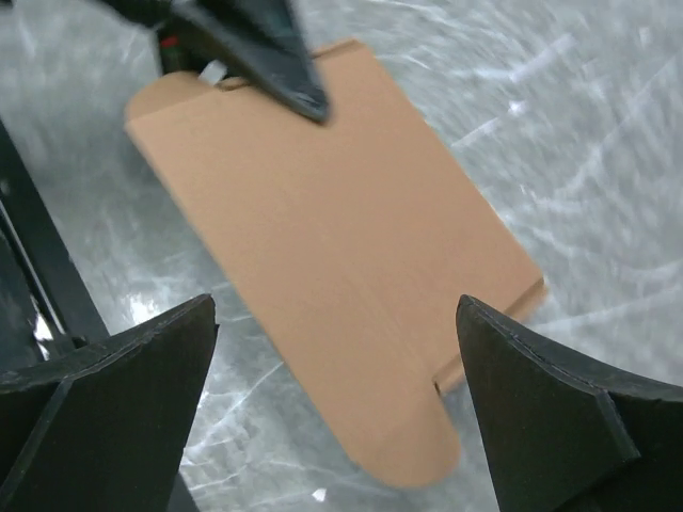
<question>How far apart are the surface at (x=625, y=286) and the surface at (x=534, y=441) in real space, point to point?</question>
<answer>34.2cm</answer>
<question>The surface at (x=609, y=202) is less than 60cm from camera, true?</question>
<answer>yes</answer>
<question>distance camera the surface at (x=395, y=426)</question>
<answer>18.0cm</answer>
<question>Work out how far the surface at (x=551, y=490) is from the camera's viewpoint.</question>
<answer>7.9cm</answer>
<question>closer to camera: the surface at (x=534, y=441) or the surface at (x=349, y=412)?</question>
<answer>the surface at (x=534, y=441)</answer>
